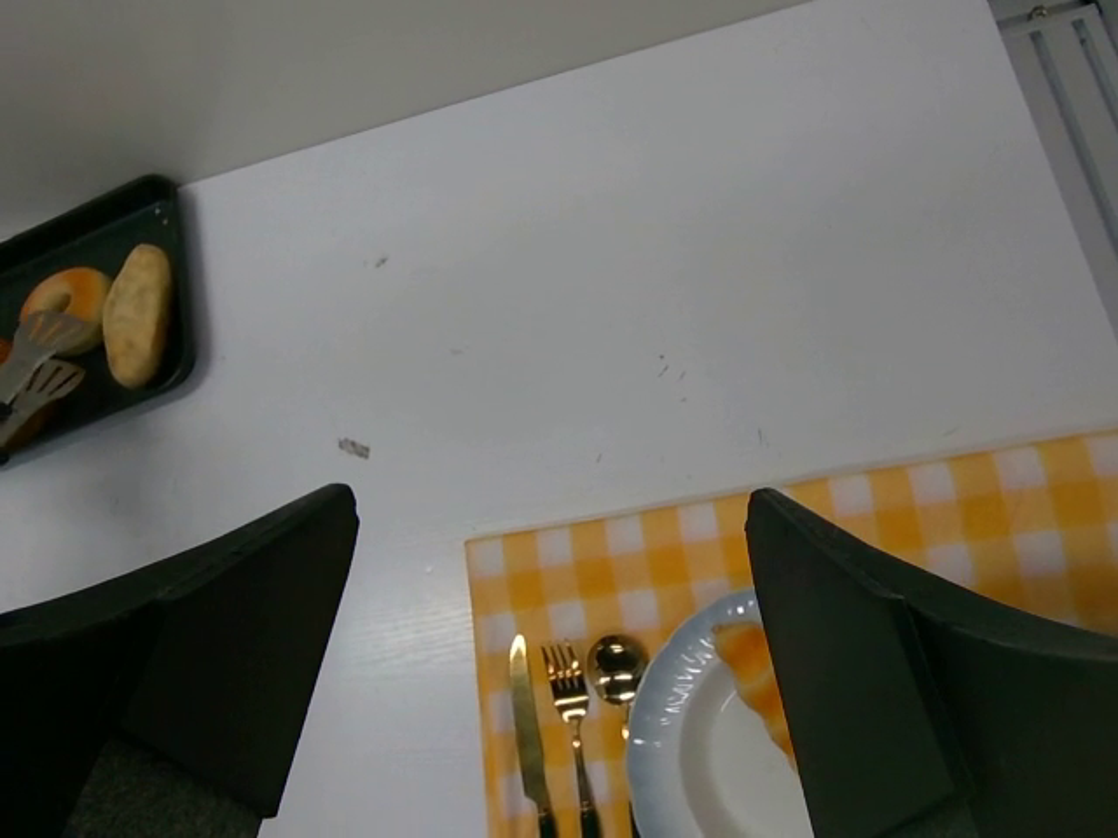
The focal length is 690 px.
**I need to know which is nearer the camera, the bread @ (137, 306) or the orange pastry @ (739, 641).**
The orange pastry.

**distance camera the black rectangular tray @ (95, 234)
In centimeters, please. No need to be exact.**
70 cm.

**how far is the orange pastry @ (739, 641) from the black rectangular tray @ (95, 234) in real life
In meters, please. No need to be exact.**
0.73 m.

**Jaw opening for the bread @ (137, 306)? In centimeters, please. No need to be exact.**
6 cm.

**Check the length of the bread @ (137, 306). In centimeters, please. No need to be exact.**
13 cm.

